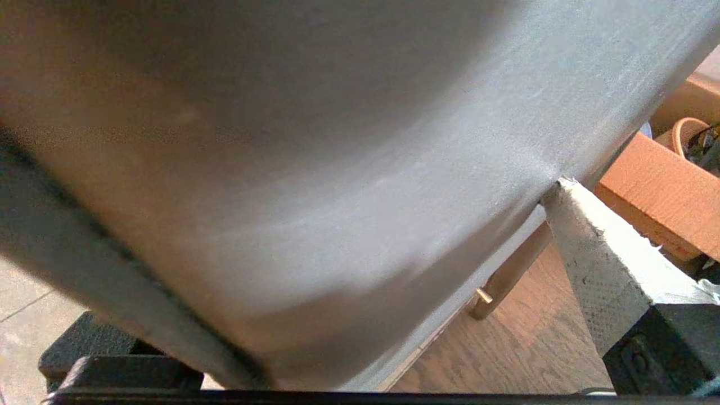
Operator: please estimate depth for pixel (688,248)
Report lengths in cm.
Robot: 74.2
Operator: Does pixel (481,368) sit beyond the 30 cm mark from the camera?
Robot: yep
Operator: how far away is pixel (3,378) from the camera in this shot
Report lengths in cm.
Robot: 69.6
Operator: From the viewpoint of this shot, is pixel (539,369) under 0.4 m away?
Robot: nope
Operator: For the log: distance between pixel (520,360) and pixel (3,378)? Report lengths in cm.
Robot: 102.9
